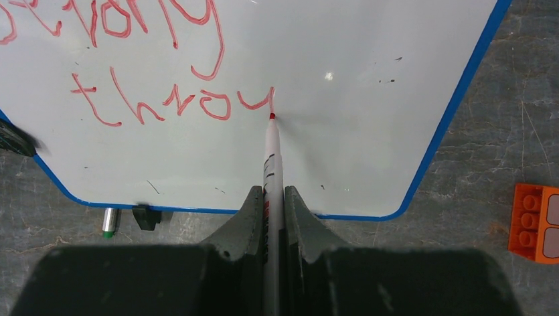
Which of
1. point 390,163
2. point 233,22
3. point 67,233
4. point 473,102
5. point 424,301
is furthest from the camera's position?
point 67,233

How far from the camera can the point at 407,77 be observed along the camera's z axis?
156mm

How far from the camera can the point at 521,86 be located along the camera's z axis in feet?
0.871

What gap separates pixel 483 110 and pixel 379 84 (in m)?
0.173

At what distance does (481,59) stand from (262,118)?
0.122m

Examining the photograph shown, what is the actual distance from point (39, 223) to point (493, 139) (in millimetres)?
459

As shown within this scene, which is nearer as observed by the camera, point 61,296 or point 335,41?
point 61,296

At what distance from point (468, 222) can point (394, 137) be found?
0.152 m

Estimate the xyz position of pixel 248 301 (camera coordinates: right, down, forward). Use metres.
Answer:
(-0.007, 0.033, 0.066)

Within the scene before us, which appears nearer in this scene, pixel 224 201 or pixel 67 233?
pixel 224 201

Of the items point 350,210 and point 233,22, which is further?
point 350,210

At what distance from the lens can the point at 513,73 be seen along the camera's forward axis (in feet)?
0.873

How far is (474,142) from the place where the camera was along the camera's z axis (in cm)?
26.8

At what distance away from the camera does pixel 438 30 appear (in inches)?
5.43

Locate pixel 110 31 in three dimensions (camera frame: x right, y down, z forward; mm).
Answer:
(-89, -66, 151)

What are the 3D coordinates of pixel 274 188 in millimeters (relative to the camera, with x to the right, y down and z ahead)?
(-2, 14, 134)

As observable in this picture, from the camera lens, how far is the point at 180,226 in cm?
28.8

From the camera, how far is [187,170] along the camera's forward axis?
0.223 m

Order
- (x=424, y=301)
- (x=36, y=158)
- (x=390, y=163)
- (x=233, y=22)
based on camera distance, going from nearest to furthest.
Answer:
1. (x=424, y=301)
2. (x=233, y=22)
3. (x=390, y=163)
4. (x=36, y=158)

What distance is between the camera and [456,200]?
26.9 cm

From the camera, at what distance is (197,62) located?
0.159 metres

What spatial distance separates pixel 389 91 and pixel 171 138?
145 mm

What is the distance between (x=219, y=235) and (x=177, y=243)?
9.06 inches
